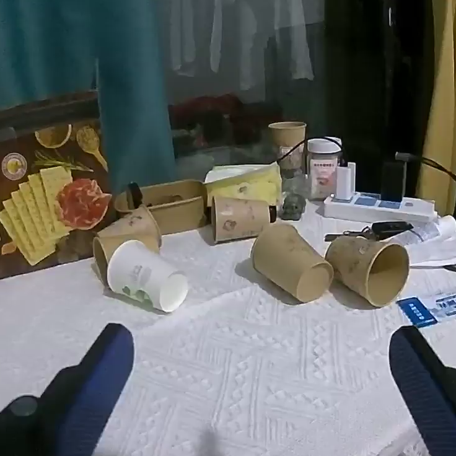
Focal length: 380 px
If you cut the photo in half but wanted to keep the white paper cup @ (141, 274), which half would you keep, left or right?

Left.

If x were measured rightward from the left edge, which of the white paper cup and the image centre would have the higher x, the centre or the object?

The centre.

